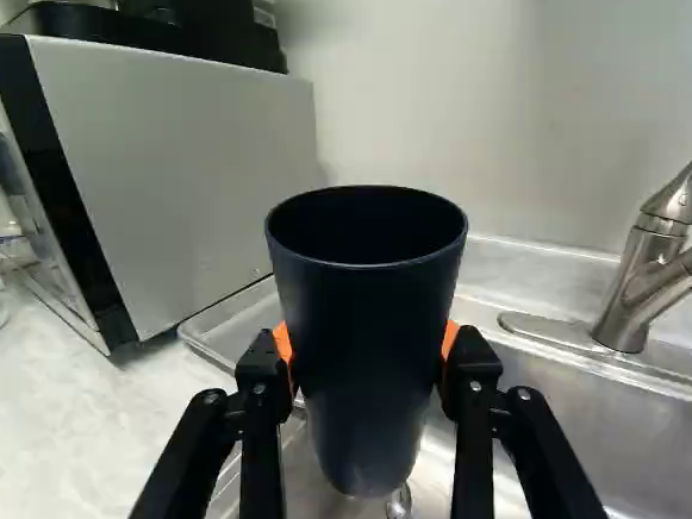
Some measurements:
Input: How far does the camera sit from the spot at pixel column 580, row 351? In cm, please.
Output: 32.2
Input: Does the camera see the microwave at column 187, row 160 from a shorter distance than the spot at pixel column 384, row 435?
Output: No.
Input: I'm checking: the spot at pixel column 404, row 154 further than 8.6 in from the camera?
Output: Yes.
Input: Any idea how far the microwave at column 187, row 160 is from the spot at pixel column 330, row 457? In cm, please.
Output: 33.8
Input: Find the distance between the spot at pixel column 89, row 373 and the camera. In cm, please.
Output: 34.6
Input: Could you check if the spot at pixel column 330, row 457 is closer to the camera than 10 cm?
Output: No.
